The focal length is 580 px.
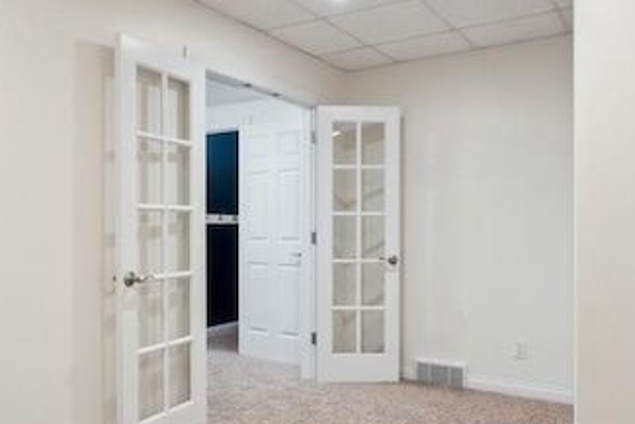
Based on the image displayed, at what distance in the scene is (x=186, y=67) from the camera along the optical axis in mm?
3109

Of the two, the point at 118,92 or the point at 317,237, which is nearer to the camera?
the point at 118,92

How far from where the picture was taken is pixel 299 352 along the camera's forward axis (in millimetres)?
4821

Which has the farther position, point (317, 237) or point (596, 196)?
point (317, 237)

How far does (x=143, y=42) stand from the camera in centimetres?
297

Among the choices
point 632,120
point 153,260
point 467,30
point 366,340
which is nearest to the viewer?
point 632,120

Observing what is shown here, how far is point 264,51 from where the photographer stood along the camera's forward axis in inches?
153

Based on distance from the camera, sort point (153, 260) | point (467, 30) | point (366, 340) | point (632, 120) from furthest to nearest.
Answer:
point (366, 340)
point (467, 30)
point (153, 260)
point (632, 120)

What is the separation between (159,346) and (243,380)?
154 cm

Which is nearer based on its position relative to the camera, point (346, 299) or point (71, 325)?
point (71, 325)

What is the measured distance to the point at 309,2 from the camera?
3345 millimetres

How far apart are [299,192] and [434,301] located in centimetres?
144

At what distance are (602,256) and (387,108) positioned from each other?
229 cm

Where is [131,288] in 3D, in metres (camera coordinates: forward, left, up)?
(2.73, 0.87, -0.36)

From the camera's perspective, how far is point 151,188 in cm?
298

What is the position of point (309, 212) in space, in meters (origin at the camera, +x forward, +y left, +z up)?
(4.50, 0.06, 0.00)

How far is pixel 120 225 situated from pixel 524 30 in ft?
9.06

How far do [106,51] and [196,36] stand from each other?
0.67m

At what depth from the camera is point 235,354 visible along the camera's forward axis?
5242 millimetres

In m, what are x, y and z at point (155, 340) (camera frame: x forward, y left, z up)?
(2.96, 0.82, -0.66)

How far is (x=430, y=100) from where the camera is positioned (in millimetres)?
4362

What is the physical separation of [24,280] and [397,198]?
267 cm

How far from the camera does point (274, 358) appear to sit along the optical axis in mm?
5031
